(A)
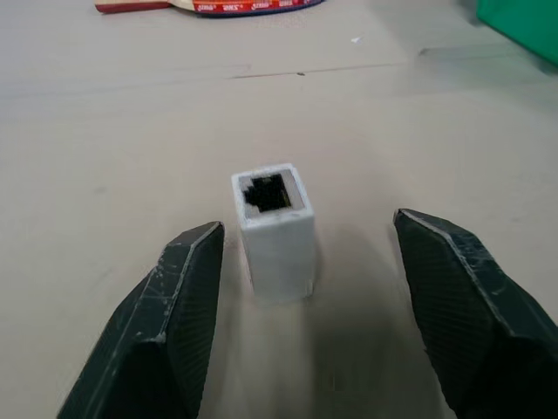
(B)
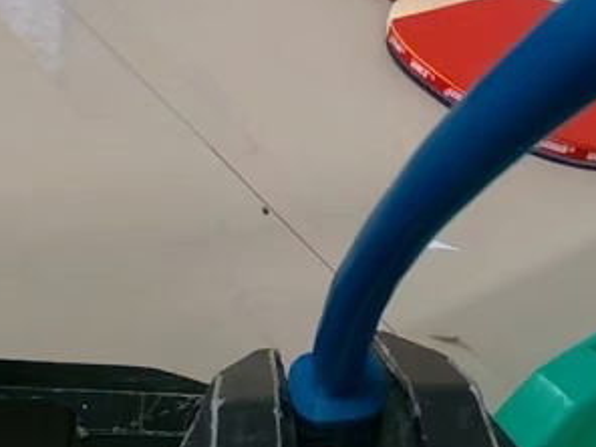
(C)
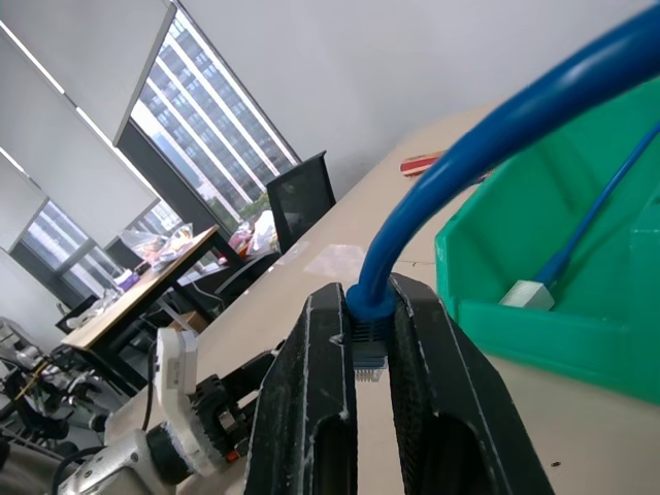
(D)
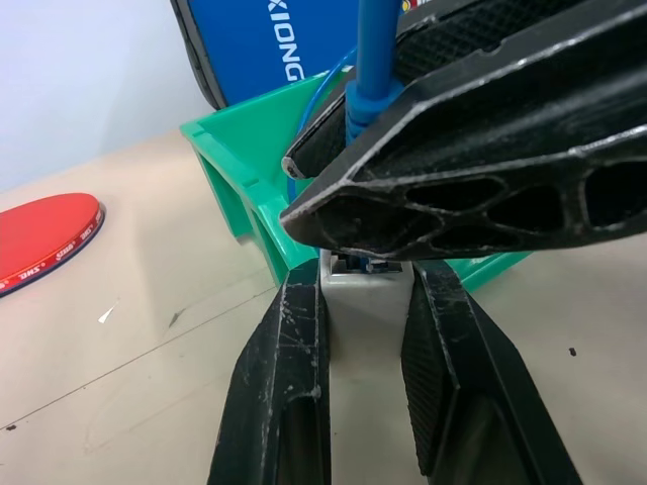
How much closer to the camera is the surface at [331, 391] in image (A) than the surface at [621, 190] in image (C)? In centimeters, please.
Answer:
18.4 cm
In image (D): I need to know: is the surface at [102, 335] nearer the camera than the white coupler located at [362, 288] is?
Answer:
No
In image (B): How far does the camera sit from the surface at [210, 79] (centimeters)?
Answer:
37.7 cm
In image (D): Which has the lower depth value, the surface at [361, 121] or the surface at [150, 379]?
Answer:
The surface at [361, 121]
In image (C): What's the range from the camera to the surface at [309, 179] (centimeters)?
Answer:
111.4 cm
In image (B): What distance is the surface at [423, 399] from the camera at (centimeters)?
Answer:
7.6 cm
